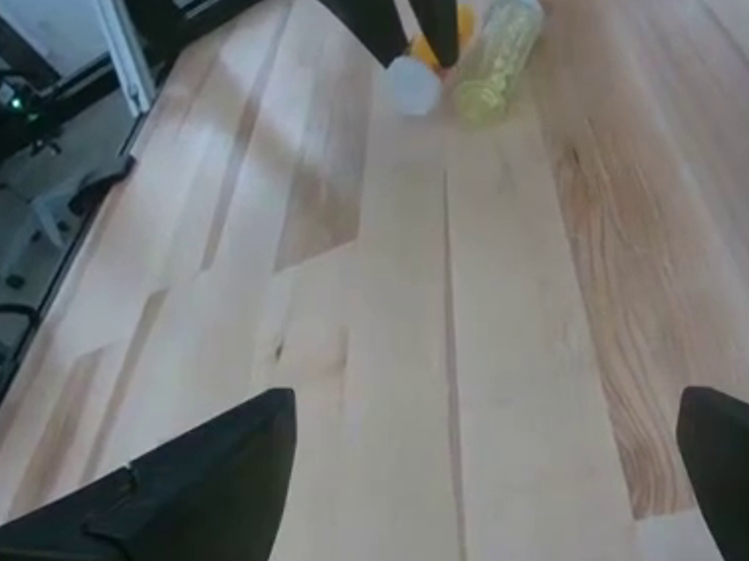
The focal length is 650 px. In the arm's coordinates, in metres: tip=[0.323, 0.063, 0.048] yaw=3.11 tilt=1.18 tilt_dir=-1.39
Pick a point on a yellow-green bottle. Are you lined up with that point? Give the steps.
Yellow-green bottle: at (494, 66)
Spot straight below the gripper: (598, 552)
Offset right in the image ≈ -0.004 m
Offset up in the image ≈ 0.215 m
Image right, in the arm's axes = (cos(yaw), sin(yaw)) = (cos(3.11), sin(3.11)) = (-1.000, 0.032)
Image up, in the arm's axes = (-sin(yaw), cos(yaw)) = (-0.032, -1.000)
Move = offset right · image right + offset up · image up = -0.004 · (-1.000, 0.032) + 0.215 · (-0.032, -1.000) = (-0.003, -0.215) m
New position = tip + move = (0.323, 0.063) + (-0.003, -0.215) = (0.320, -0.152) m
Distance to move = √((-0.003)² + (-0.215)²) = 0.215 m
Lined up (within 0.02 m)? 0.215 ≥ 0.02, so no
